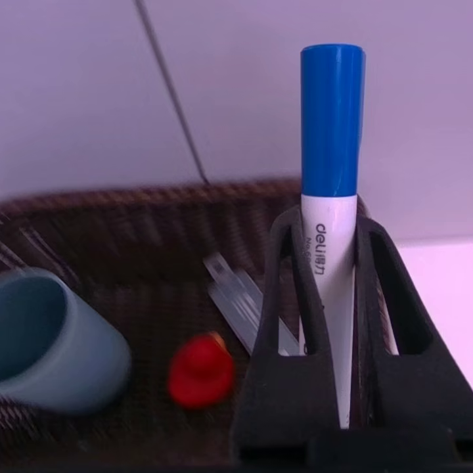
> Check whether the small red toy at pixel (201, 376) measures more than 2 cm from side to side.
yes
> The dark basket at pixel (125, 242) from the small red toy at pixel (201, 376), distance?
123 mm
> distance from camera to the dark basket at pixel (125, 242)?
342 mm
